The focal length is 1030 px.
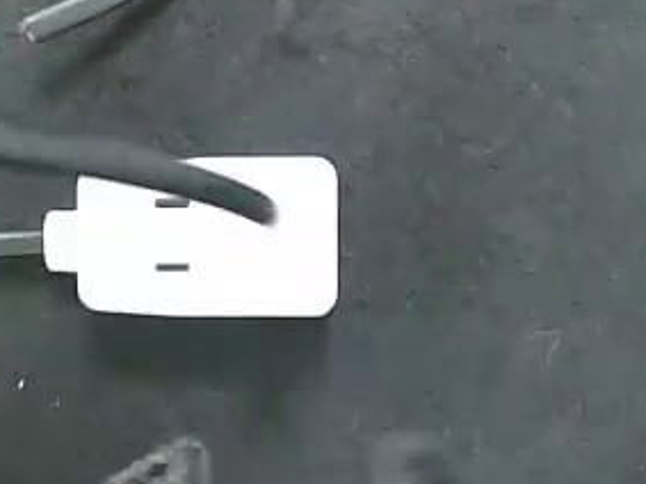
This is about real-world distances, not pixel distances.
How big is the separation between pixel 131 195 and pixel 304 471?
0.066 m

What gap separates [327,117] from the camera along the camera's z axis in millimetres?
215

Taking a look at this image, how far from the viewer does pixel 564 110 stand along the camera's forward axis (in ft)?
0.715

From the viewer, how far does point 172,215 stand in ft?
0.626

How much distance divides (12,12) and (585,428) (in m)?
0.144

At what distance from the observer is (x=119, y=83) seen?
213 millimetres

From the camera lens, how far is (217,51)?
215mm

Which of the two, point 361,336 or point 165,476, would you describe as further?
point 361,336

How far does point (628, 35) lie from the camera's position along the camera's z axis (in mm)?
220

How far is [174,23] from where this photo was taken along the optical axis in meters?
0.215

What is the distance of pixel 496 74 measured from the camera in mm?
218

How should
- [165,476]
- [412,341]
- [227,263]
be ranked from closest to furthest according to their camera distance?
[165,476], [227,263], [412,341]

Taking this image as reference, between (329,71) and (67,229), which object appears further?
(329,71)

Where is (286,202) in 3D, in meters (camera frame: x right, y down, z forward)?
(-0.007, -0.007, 0.192)

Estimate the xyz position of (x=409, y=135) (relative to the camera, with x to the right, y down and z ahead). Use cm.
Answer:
(1.8, -2.2, 21.6)

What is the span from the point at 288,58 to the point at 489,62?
0.041 metres

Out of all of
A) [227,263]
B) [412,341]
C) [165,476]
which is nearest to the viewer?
[165,476]

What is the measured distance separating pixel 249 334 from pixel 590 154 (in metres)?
0.079

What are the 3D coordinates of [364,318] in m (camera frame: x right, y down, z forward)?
(0.008, 0.016, 0.211)

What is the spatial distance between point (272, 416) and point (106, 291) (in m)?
0.044

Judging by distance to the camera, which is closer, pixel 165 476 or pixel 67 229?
pixel 165 476

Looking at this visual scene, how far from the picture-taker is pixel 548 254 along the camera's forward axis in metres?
0.215
